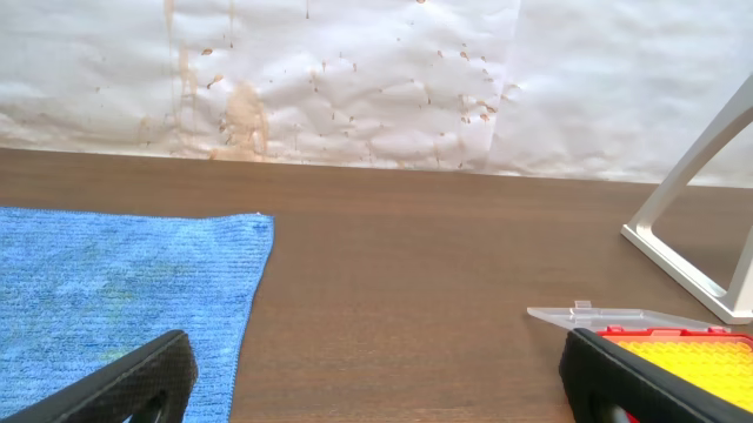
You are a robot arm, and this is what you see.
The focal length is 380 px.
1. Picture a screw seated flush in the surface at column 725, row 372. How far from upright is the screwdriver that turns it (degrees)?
7
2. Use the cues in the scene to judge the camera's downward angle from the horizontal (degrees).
30
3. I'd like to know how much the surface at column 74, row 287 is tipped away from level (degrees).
1
